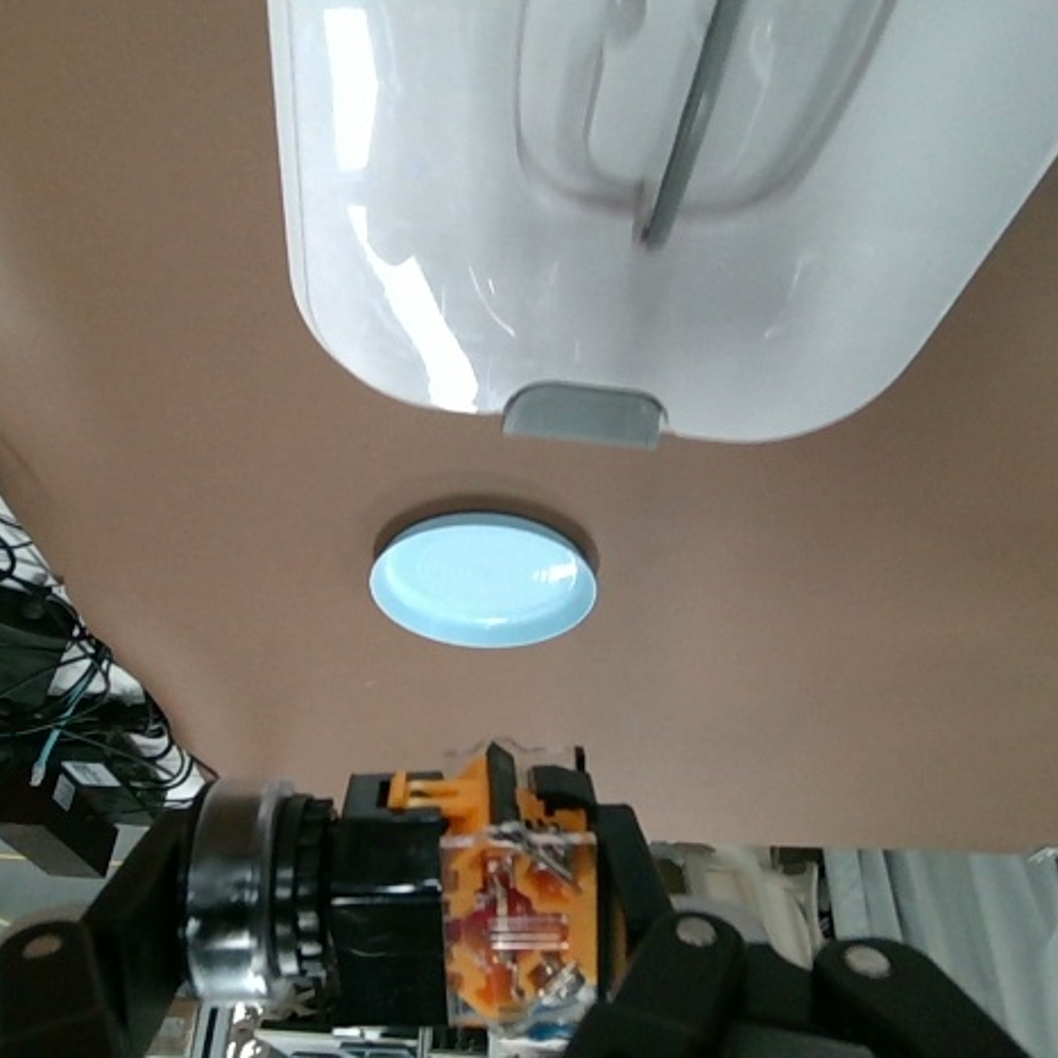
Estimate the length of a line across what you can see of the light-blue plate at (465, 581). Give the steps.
Physical size ≈ 18.6 cm
Opposite edges: (370, 579), (594, 579)
Size in pixels = 594 − 370 = 224 px
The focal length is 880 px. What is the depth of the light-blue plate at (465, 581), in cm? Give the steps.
Distance from the camera = focal length × physical size ÷ size in pixels = 880 × 18.6 ÷ 224 = 73.1 cm
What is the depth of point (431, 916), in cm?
13.3
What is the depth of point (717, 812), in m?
1.180
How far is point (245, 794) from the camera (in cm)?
14.5
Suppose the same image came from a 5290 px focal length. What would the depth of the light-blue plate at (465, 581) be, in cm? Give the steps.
Distance from the camera = focal length × physical size ÷ size in pixels = 5290 × 18.6 ÷ 224 = 439.3 cm
